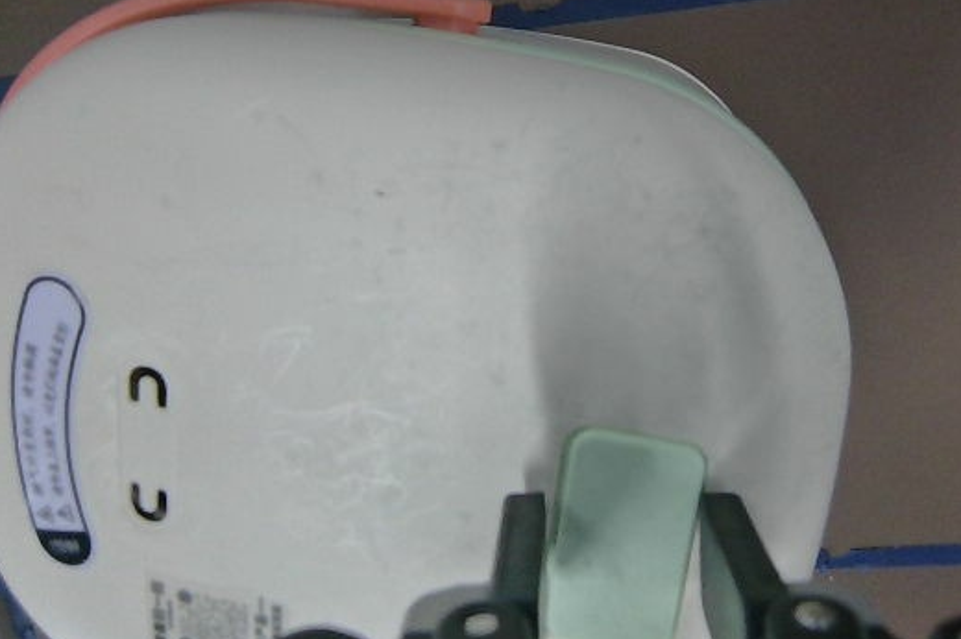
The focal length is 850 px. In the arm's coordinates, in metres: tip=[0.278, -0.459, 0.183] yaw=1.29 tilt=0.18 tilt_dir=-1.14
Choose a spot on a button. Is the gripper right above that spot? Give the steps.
Button: pixel (621, 510)
Going straight down, the gripper lands at: (623, 549)
Error right in the picture ≈ 0.000 m
Error up in the picture ≈ 0.008 m
Picture right, in the arm's axes = (cos(yaw), sin(yaw)) = (cos(1.29), sin(1.29)) = (0.277, 0.961)
Picture up, in the arm's axes = (-sin(yaw), cos(yaw)) = (-0.961, 0.277)
Move = error right * picture right + error up * picture up = 0.000 * (0.277, 0.961) + 0.008 * (-0.961, 0.277) = (-0.008, 0.002) m
Goal = tip + move = (0.278, -0.459) + (-0.008, 0.002) = (0.270, -0.457) m
Length of the move = sqrt((-0.008)^2 + 0.002^2) = 0.008 m
Lined up (within 0.02 m)? 0.008 < 0.02, so yes
